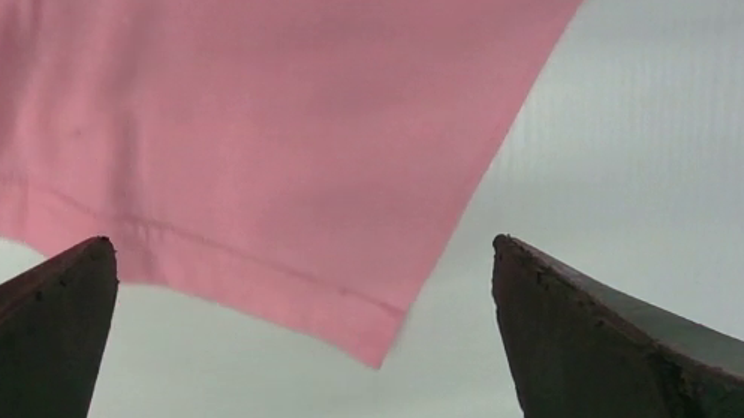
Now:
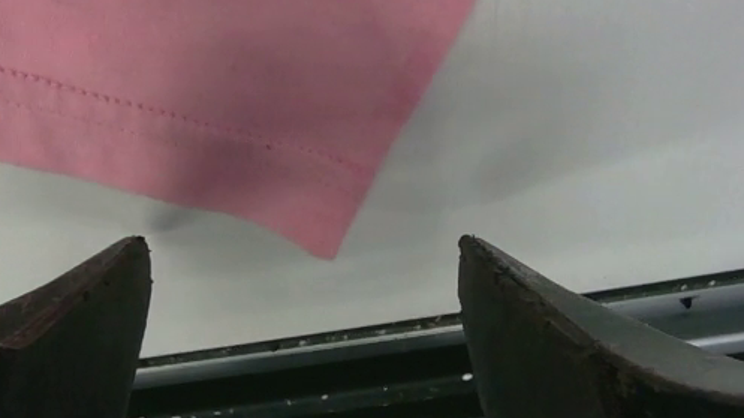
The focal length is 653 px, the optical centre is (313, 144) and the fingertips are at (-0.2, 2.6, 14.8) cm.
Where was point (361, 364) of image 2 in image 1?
out of view
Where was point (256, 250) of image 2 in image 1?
[329, 370]
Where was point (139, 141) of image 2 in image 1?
[267, 285]
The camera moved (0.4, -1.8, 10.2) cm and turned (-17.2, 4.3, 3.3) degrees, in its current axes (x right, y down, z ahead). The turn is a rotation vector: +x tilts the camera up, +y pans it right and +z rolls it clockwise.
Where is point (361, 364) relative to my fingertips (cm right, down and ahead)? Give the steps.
Match in image 1: out of view, so can't triangulate
Depth by eye ≈ 21.2 cm
Right of the camera = (x - centre x) * depth / focal length = (361 - 313) * 21.2 / 653 = 1.6 cm
Down from the camera = (y - centre y) * depth / focal length = (364 - 144) * 21.2 / 653 = 7.1 cm
From the fingertips = (right, down, depth) - fingertips = (1.6, 7.1, 21.2) - (-0.2, 2.6, 14.8) = (1.8, 4.5, 6.4) cm
Is that point where the fingertips would close? no
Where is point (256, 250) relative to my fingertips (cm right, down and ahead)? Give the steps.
Match in image 1: (329, 370)
Lens distortion: small
Corrected for the turn = (329, 370) rotated by (17.2, -4.3, -3.3) degrees = (287, 166)
Parallax in y = 166 - 250 = -84 px
Pixels from centre = 166 - 144 = 22 px
Depth = (focal length * move down - pixels from centre * move ahead) / parallax = (653 * (-1.8) - 22 * 10.2) / (-84) = (-1175.4 - 224.4) / (-84) = -1399.8 / (-84) = 16.7 cm
Right of the camera = (x - centre x) * depth / focal length = (256 - 313) * 16.7 / 653 = -1.5 cm
Down from the camera = (y - centre y) * depth / focal length = (250 - 144) * 16.7 / 653 = 2.7 cm
From the fingertips = (right, down, depth) - fingertips = (-1.5, 2.7, 16.7) - (-0.2, 2.6, 14.8) = (-1.3, 0.1, 1.9) cm
Is that point where the fingertips would close? maybe
